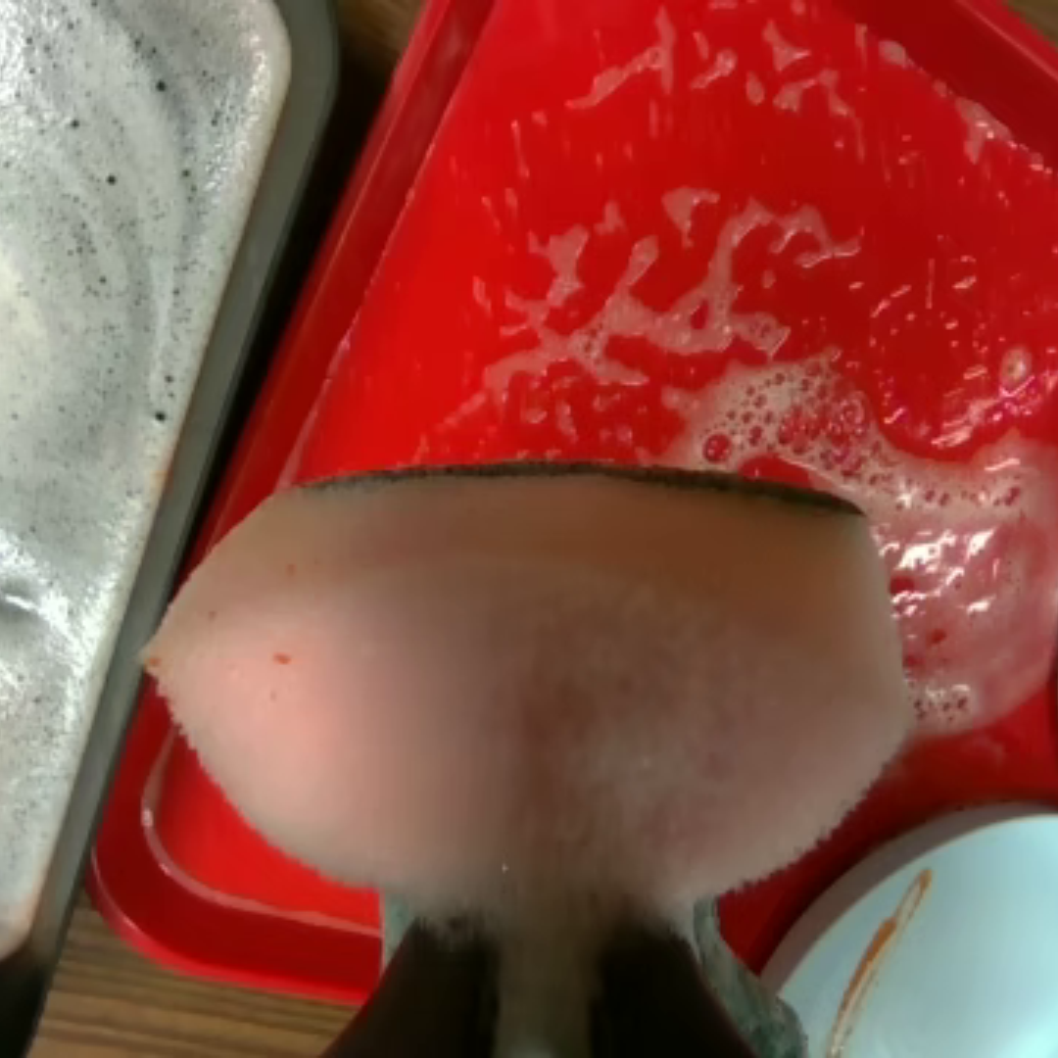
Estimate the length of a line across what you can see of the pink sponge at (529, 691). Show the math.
Actual size: about 3.4 cm
Opposite edges: (527, 907), (533, 470)
Size in the image = sqrt((533 - 527)^2 + (907 - 470)^2) = 437 px
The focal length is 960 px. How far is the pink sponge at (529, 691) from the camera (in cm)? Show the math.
Depth = focal length * actual size / size in the image = 960 * 3.4 / 437 = 7.5 cm
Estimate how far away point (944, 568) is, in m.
0.277
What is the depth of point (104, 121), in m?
0.185
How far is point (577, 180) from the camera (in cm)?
21.1
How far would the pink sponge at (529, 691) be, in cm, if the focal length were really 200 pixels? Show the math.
Depth = focal length * actual size / size in the image = 200 * 3.4 / 437 = 1.6 cm
